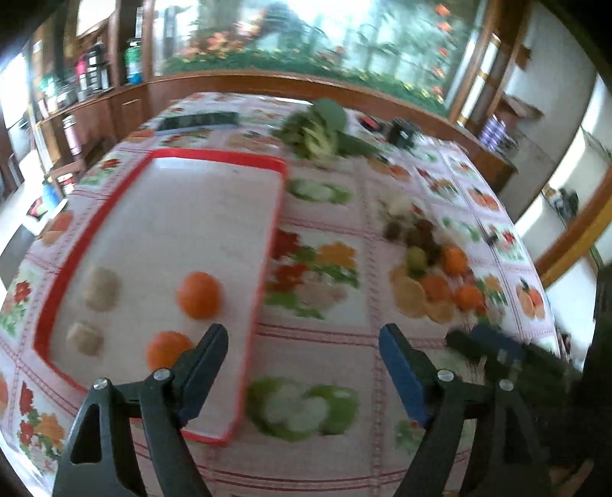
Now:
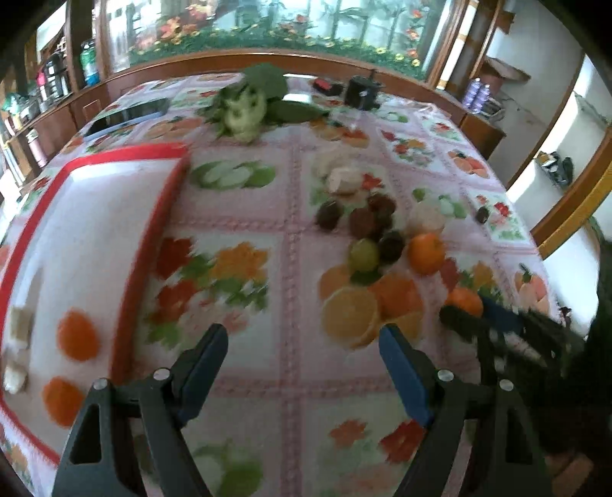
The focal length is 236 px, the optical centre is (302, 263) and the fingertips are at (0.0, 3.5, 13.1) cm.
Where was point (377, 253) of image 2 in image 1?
[426, 258]
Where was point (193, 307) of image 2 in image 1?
[306, 282]
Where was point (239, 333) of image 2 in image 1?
[341, 302]
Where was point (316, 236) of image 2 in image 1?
[384, 243]
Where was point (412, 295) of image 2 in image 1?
[445, 290]
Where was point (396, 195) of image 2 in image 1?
[432, 221]
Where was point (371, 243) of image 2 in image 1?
[423, 251]
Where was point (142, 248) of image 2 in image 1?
[271, 234]
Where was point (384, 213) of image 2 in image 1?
[427, 233]
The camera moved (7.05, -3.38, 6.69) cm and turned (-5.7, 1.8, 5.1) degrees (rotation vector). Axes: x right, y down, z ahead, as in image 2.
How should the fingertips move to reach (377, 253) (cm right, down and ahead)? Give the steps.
In image 1: (426, 258)
Lens distortion: too large to triangulate
Estimated depth ≈ 17.0 cm
Right of the camera ≈ 5.6 cm
Down from the camera ≈ -0.7 cm
Offset = (right, down, depth) - fingertips = (5.6, -0.7, 17.0) - (0.0, 3.5, 13.1) = (5.6, -4.2, 3.9) cm
Is that point where the fingertips would close? no
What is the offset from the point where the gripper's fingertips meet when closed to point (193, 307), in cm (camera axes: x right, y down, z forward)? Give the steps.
In image 1: (306, 282)
Lens distortion: too large to triangulate
Estimated depth ≈ 14.5 cm
Right of the camera ≈ -7.4 cm
Down from the camera ≈ 2.9 cm
Offset = (right, down, depth) - fingertips = (-7.4, 2.9, 14.5) - (0.0, 3.5, 13.1) = (-7.4, -0.6, 1.4) cm
Is that point where the fingertips would close? no
